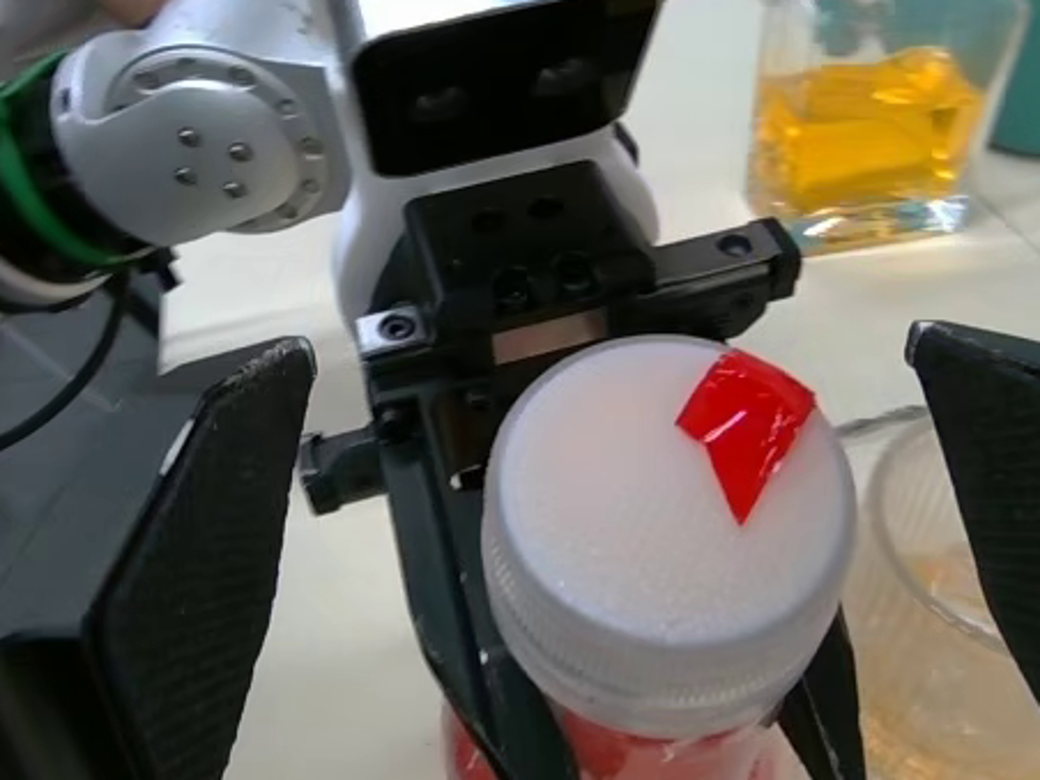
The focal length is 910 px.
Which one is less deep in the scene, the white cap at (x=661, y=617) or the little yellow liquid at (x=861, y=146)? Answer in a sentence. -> For the white cap at (x=661, y=617) versus the little yellow liquid at (x=861, y=146), closer to the camera is the white cap.
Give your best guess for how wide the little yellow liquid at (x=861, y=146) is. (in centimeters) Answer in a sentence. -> To grasp the little yellow liquid at (x=861, y=146), the gripper must open about 9.7 centimeters.
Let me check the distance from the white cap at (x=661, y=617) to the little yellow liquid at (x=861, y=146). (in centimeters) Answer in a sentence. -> The distance of the white cap at (x=661, y=617) from the little yellow liquid at (x=861, y=146) is about 35.6 centimeters.
